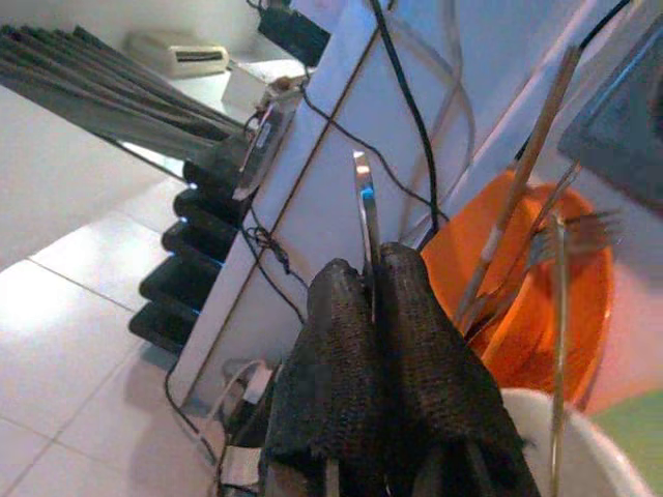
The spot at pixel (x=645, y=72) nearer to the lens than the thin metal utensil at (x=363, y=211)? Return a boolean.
false
